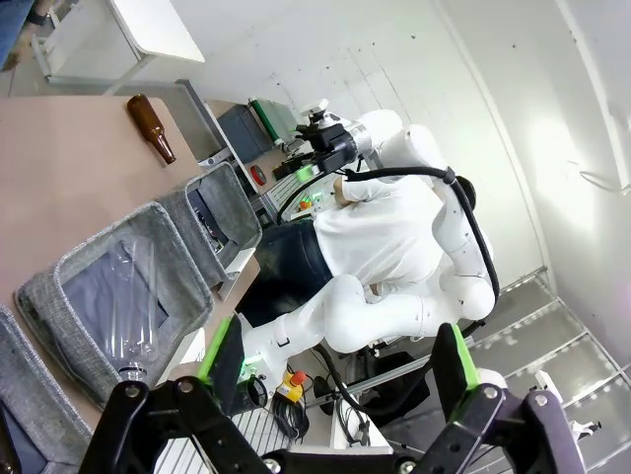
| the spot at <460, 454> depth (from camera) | 7.2 cm |
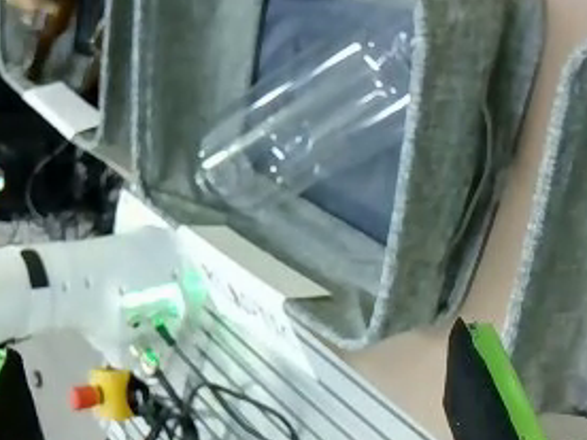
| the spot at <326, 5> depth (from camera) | 56.1 cm |
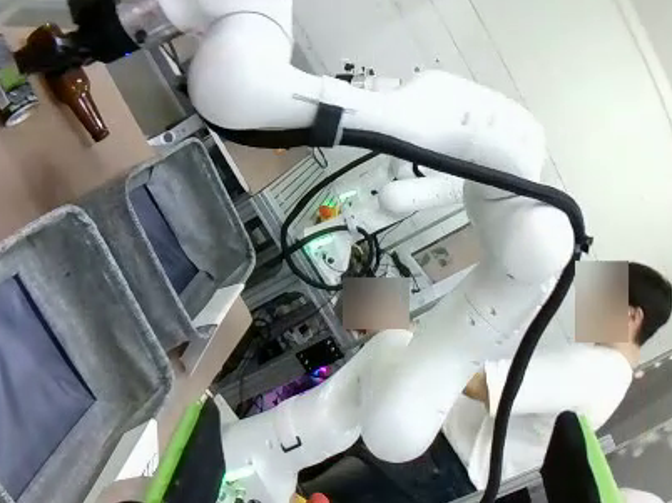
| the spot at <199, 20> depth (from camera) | 57.3 cm |
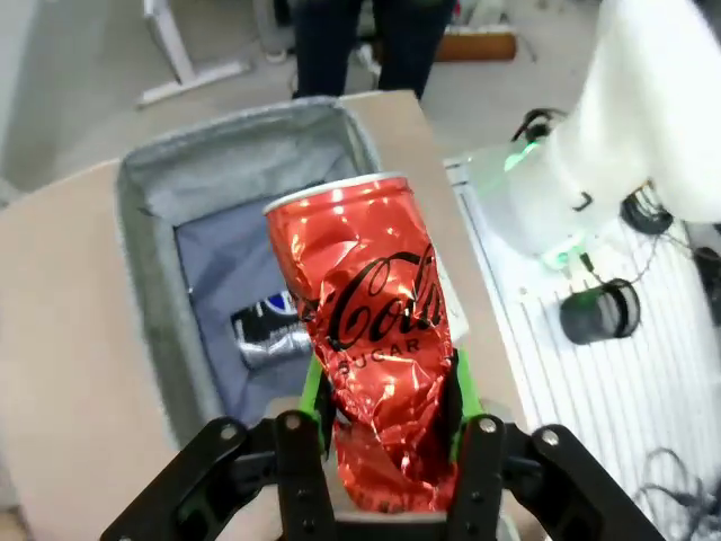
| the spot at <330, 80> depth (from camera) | 100.3 cm |
